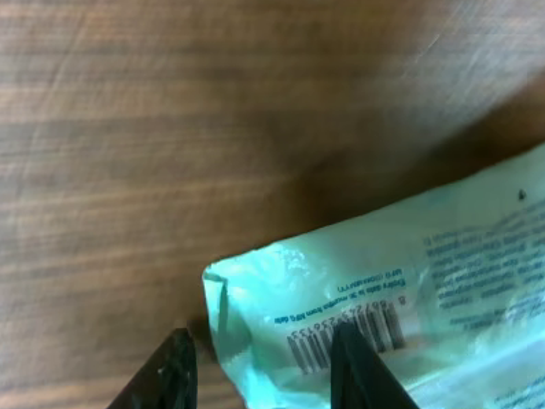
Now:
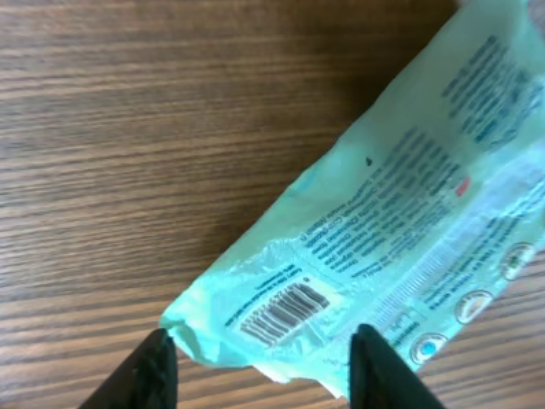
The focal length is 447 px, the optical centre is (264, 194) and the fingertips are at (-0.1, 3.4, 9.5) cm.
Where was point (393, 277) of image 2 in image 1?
[491, 348]
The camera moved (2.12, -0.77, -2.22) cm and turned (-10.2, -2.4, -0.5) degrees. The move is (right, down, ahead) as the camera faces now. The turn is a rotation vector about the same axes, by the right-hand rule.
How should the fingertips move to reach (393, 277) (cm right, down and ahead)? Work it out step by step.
In image 1: (491, 348)
Lens distortion: small
Corrected for the turn = (491, 348) rotated by (10.2, 2.4, 0.5) degrees = (503, 268)
Parallax in x = 503 - 393 = 110 px
Pixels from centre = 503 - 264 = 239 px
Depth = (focal length * move right - pixels from centre * move ahead) / parallax = (447 * 2.12 - 239 * (-2.22)) / 110 = (947.64 - (-530.58)) / 110 = 1478.22 / 110 = 13.4 cm
Right of the camera = (x - centre x) * depth / focal length = (393 - 264) * 13.4 / 447 = 3.9 cm
Down from the camera = (y - centre y) * depth / focal length = (277 - 194) * 13.4 / 447 = 2.5 cm
From the fingertips = (right, down, depth) - fingertips = (3.9, 2.5, 13.4) - (-0.1, 3.4, 9.5) = (4.0, -0.9, 3.9) cm
Would the fingertips close on that exact spot? no
